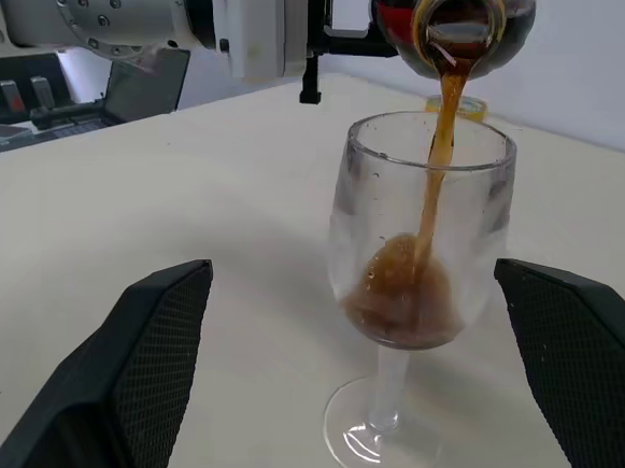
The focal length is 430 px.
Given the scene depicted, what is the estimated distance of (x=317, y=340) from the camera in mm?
303

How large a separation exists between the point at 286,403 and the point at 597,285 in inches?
8.55

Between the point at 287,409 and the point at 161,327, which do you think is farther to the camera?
the point at 287,409

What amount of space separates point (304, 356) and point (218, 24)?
0.21 metres

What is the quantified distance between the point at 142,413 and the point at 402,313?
12.9 centimetres

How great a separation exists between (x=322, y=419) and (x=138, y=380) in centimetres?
21.1

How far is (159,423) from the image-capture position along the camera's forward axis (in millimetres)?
71

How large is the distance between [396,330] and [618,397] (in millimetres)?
119

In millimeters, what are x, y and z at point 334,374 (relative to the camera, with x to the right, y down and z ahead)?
(14, 92, 278)

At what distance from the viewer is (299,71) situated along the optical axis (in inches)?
7.70

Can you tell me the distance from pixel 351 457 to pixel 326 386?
4.8 cm

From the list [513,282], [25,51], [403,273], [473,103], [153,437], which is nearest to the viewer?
[153,437]

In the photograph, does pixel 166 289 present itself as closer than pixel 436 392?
Yes

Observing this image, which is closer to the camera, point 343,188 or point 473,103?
point 343,188

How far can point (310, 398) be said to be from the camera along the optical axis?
10.38 inches

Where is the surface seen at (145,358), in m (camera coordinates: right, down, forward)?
(-0.026, 0.020, 0.066)

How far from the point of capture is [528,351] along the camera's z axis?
0.295ft

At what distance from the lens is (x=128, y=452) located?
0.06m

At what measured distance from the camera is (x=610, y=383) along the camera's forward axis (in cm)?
6.6

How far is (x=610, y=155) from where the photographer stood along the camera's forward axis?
59.2cm

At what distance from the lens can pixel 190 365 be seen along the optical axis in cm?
8.7

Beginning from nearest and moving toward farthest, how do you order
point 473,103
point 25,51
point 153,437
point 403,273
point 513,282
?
1. point 153,437
2. point 513,282
3. point 403,273
4. point 25,51
5. point 473,103

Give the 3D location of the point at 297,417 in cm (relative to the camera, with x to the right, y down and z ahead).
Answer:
(-0.9, 11.0, 25.3)
